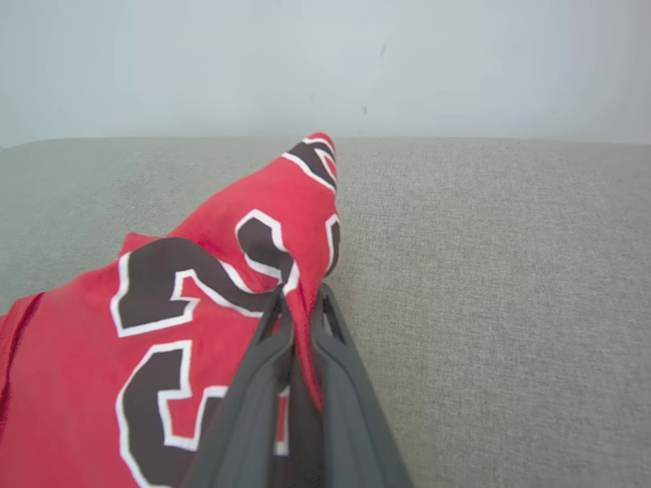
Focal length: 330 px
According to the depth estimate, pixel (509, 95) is 52.1 cm from the camera.
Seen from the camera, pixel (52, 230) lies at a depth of 31.6 cm.
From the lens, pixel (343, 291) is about 20.5 cm away.
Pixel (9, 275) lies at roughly 27.8 cm from the camera.
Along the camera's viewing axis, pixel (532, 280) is 19.2 cm out.
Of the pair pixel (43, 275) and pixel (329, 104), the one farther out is pixel (329, 104).
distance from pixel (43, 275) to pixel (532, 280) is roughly 36.9 cm
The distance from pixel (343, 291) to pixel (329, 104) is 47.3 cm.
